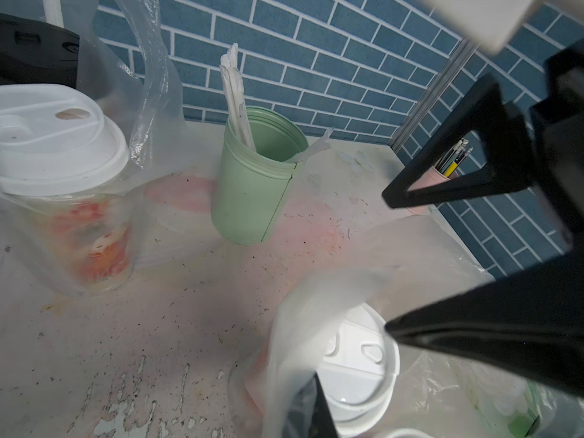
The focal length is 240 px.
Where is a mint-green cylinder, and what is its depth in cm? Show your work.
Pixel: (254, 183)
Endpoints: (220, 166), (289, 187)
Span in pixels = √((289 − 220)² + (187 − 166)²) = 72 px
True span ≈ 9.1 cm
Distance = focal length × true span ÷ span in pixels = 240 × 9.1 ÷ 72 = 30.3 cm
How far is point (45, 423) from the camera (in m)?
0.211
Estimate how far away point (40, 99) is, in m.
0.170
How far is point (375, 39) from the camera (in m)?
0.563
